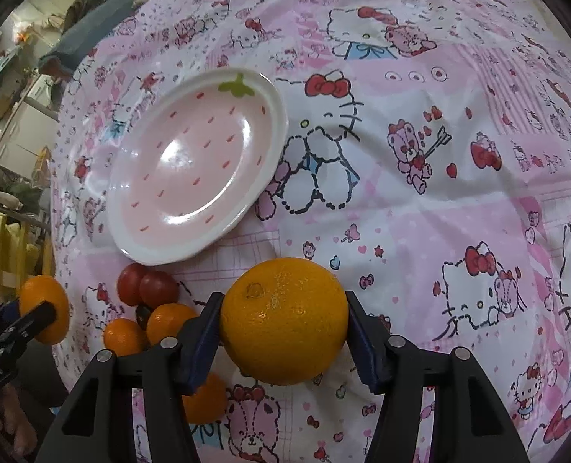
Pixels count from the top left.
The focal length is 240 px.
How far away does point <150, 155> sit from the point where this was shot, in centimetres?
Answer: Maybe 21.8 centimetres.
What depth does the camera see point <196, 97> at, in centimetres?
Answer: Estimated at 21.0 centimetres.
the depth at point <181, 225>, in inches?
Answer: Approximately 7.2 inches.
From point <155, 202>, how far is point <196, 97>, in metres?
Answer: Estimated: 0.119 metres.
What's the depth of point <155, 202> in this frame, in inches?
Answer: Maybe 7.9 inches.
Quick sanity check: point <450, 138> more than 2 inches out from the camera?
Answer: Yes
